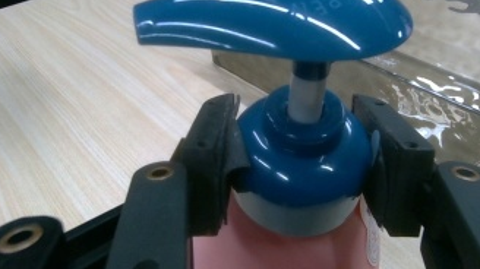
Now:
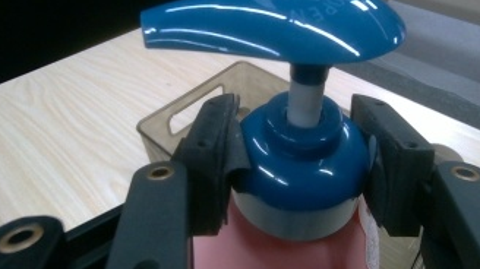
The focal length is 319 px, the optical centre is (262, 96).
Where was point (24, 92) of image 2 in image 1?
[70, 1]
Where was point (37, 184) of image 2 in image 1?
[92, 68]
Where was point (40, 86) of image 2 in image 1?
out of view
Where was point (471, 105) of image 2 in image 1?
out of view
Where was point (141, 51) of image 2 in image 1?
out of view
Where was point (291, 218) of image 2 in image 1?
on the gripper
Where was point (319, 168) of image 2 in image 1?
moved
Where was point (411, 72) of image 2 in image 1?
hidden
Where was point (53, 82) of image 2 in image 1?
out of view
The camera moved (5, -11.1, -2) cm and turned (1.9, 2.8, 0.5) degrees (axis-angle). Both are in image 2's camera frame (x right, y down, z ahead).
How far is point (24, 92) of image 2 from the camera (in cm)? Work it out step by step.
Same point in image 1: (70, 1)
Lens distortion: small
Corrected for the turn = (70, 1) rotated by (-1.9, -2.8, -0.5) degrees = (49, 11)
Parallax in y = 11 − 92 = -81 px
Pixels from centre = 11 − 96 = -85 px
Depth = (focal length × move down − pixels from centre × move ahead) / parallax = (319 × (-11.1) − (-85) × (-2)) / (-81) = (-3540.9 − 170) / (-81) = -3710.9 / (-81) = 45.8 cm
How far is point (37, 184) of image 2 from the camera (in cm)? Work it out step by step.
Same point in image 1: (92, 68)
Lens distortion: small
Corrected for the turn = (92, 68) rotated by (-1.9, -2.8, -0.5) degrees = (72, 80)
Parallax in y = 80 − 184 = -104 px
Pixels from centre = 80 − 96 = -16 px
Depth = (focal length × move down − pixels from centre × move ahead) / parallax = (319 × (-11.1) − (-16) × (-2)) / (-104) = (-3540.9 − 32) / (-104) = -3572.9 / (-104) = 34.4 cm
